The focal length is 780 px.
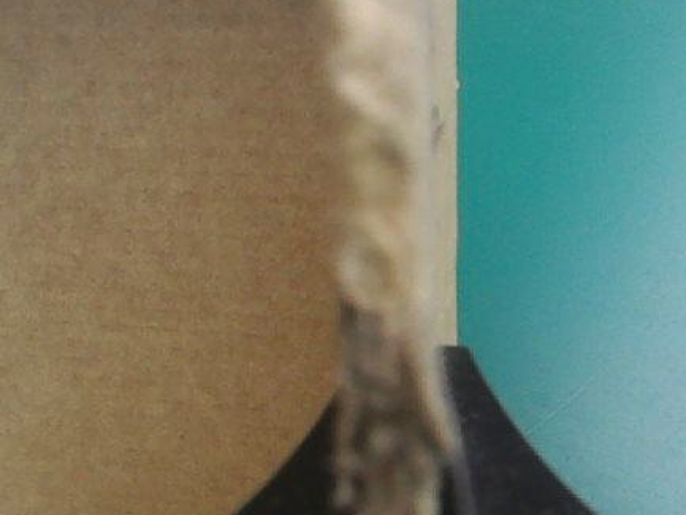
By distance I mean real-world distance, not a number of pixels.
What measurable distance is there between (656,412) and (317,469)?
35.0 centimetres

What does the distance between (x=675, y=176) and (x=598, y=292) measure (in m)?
0.088

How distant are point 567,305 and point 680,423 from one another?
0.278 ft

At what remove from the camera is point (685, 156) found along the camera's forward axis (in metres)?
0.453

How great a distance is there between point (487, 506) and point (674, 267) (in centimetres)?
38.5

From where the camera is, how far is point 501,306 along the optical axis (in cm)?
44.9

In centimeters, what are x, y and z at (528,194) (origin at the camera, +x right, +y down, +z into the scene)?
(11.5, -3.9, 47.8)

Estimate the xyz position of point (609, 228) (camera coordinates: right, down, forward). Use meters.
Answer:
(0.155, -0.016, 0.448)

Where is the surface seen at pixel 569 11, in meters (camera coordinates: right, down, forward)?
(0.161, -0.175, 0.537)

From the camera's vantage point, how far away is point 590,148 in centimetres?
47.8

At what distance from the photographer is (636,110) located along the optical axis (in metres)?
0.480

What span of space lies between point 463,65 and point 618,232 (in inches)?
6.90

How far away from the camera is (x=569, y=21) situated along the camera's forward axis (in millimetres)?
532

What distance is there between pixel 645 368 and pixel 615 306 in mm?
38

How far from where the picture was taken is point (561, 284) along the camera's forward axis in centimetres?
44.2

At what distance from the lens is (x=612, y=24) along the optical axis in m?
0.519

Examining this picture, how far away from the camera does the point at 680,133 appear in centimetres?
46.1

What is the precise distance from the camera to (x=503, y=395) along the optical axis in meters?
0.425
